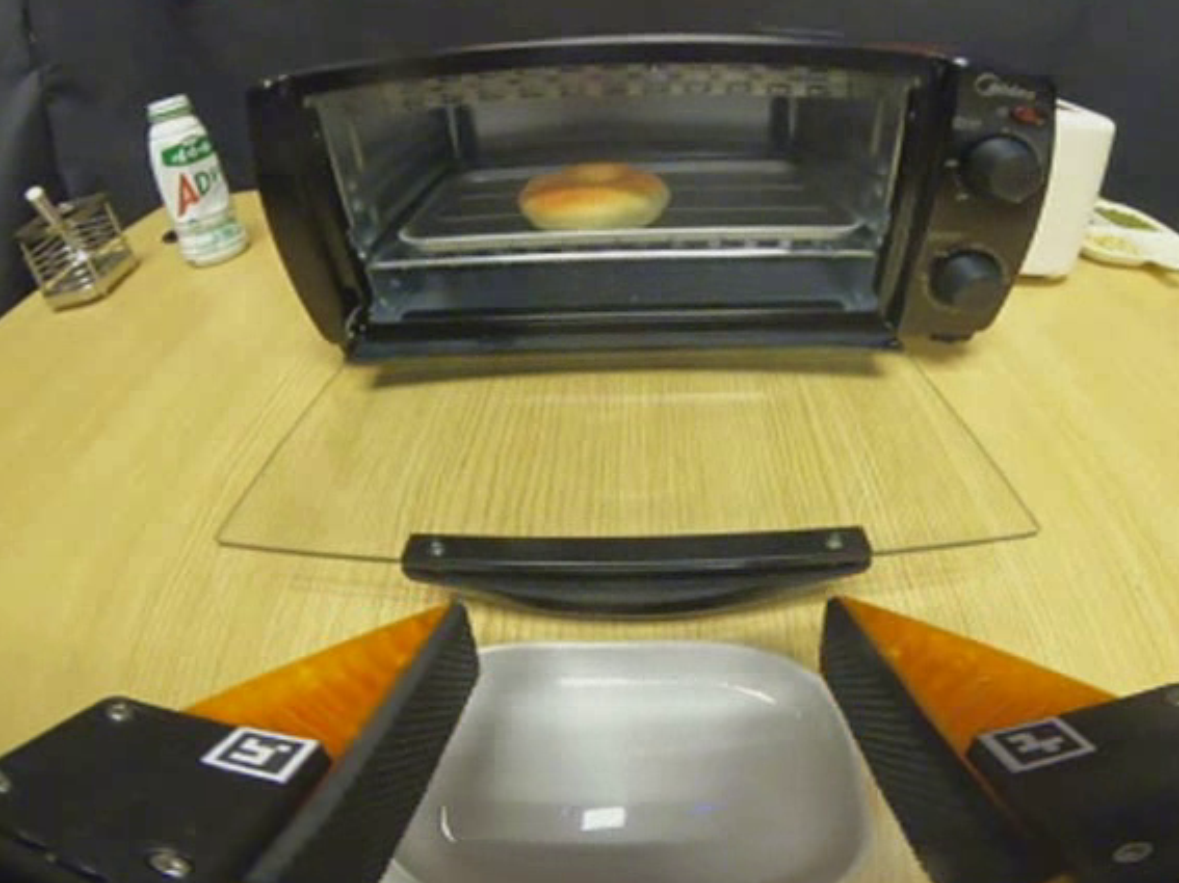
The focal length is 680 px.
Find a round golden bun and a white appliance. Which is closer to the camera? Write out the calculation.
Round golden bun: pixel (593, 198), depth ≈ 32.0 cm
White appliance: pixel (1076, 188), depth ≈ 37.7 cm
Comparison: 32.0 < 37.7
Closer to the camera: round golden bun
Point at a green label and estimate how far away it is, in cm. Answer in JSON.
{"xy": [196, 181], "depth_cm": 46.4}
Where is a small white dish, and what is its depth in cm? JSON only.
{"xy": [1144, 237], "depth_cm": 51.2}
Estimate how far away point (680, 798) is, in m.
0.164
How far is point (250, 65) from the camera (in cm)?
76.7
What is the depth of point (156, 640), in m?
0.197
